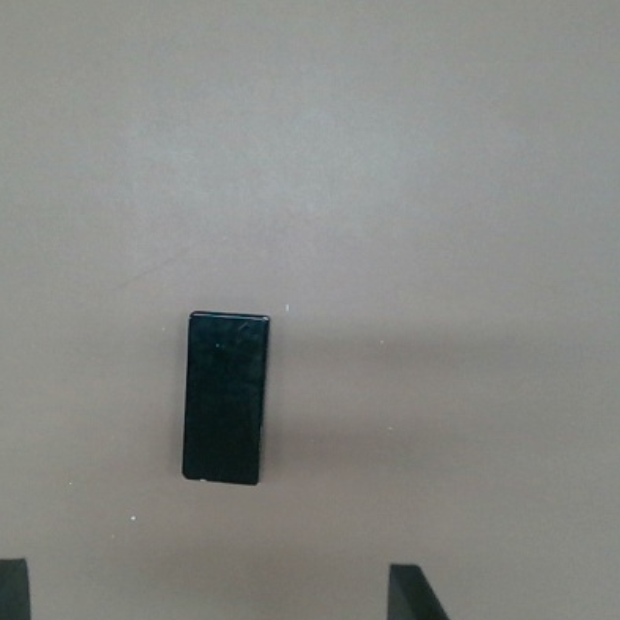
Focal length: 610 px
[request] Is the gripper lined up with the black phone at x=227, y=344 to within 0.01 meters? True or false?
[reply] False.
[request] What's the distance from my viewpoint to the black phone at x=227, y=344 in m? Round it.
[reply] Close to 0.54 meters.
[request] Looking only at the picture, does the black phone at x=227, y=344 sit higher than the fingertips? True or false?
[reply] True.
